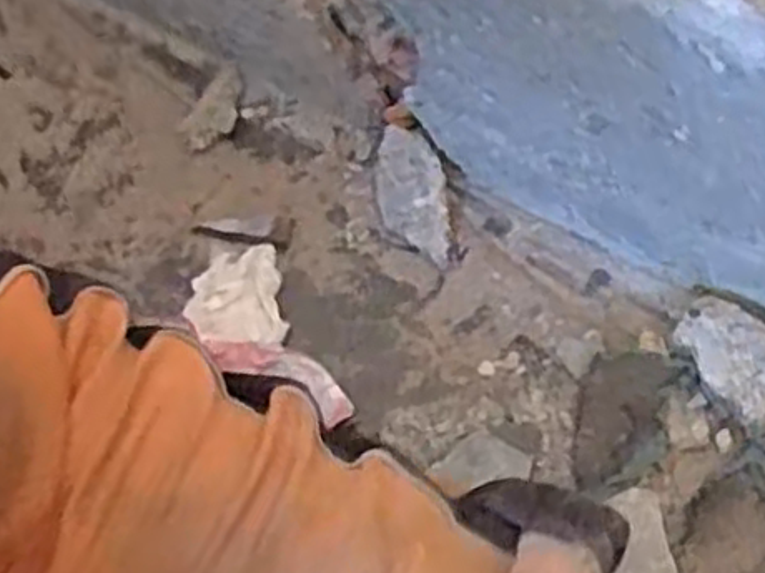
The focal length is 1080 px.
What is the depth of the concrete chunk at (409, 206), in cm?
44.8
